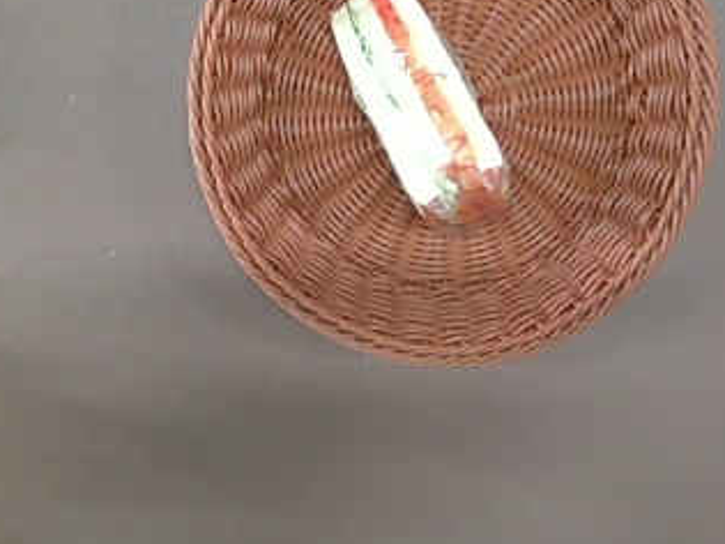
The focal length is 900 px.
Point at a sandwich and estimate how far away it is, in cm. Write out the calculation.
Position in the image: (420, 102)
Edges: (373, 123), (460, 76)
Span in pixels = √((460 - 373)² + (123 - 76)²) = 99 px
Actual span ≈ 5.0 cm
Depth = focal length · actual span / span in pixels = 900 · 5.0 / 99 = 45.5 cm
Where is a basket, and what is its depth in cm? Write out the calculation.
Position in the image: (615, 206)
Edges: (187, 94), (716, 94)
Span in pixels = 716 - 187 = 529 px
Actual span ≈ 29.0 cm
Depth = focal length · actual span / span in pixels = 900 · 29.0 / 529 = 49.3 cm
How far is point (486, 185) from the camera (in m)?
0.433
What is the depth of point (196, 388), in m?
0.599
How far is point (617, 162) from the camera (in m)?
0.536
